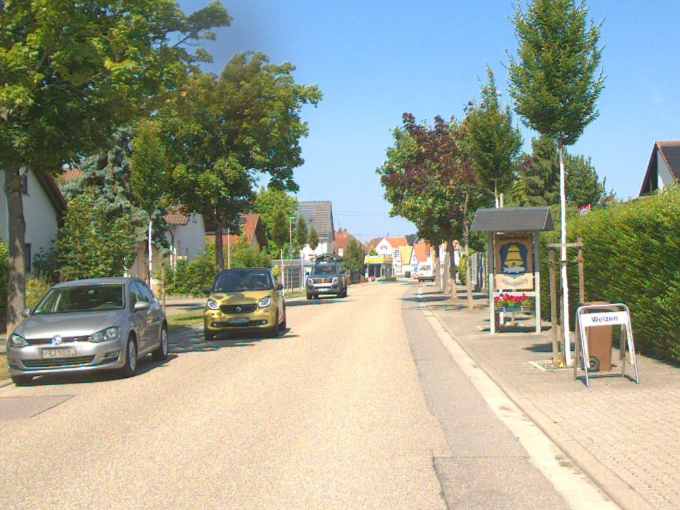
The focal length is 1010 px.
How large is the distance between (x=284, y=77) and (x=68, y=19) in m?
24.2

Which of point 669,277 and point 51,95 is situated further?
point 51,95

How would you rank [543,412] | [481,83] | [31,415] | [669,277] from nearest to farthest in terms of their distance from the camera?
[543,412], [31,415], [669,277], [481,83]

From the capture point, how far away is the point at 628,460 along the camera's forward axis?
771cm

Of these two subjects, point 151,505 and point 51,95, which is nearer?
point 151,505

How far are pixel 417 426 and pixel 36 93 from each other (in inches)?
468

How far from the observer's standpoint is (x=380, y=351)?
18.6 metres

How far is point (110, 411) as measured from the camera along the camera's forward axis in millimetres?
11436

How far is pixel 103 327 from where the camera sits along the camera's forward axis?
1501 centimetres

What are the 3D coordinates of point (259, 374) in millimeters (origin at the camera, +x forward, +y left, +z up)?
(14779, 1158, -1651)

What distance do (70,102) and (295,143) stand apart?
81.9ft

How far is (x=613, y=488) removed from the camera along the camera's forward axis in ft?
22.7

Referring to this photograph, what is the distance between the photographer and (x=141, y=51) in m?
17.0

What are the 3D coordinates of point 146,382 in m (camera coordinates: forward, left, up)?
(14.49, 2.72, -1.71)

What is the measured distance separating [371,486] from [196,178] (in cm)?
3246

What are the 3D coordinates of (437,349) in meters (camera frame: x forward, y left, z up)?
(18.73, -1.80, -1.67)

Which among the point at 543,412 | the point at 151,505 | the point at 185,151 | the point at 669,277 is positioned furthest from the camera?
the point at 185,151

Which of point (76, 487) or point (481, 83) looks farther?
point (481, 83)

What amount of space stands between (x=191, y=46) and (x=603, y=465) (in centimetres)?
1316

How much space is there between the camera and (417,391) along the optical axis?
12523 mm

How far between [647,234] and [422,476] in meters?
9.04

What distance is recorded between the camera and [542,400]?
11354mm

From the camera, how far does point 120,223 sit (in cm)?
4376
